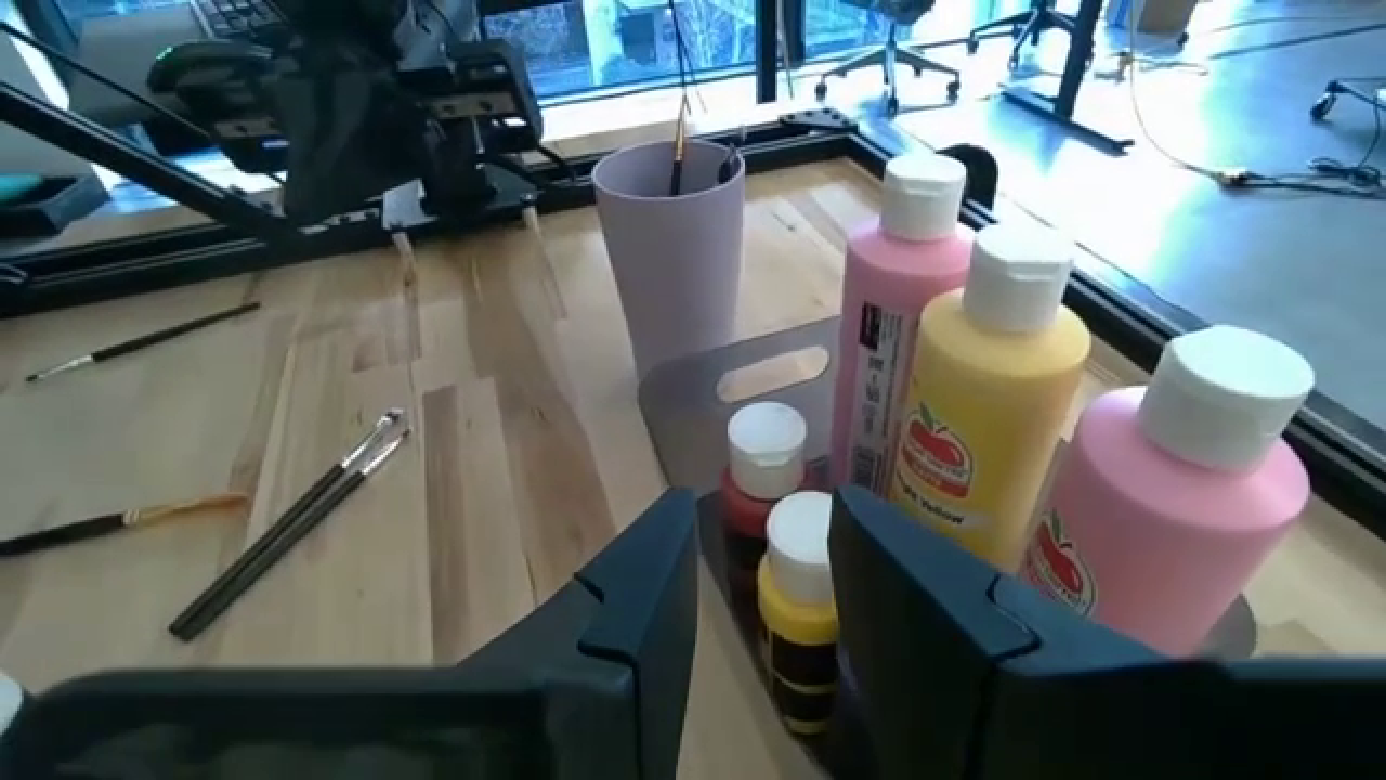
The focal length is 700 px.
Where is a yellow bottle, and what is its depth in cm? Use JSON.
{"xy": [1003, 345], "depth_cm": 20.0}
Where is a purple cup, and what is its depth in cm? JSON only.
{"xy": [672, 235], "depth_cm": 34.0}
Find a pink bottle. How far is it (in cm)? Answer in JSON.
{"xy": [1181, 479], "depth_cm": 15.8}
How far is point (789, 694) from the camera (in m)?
0.230
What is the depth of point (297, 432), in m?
0.406
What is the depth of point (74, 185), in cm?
264.9
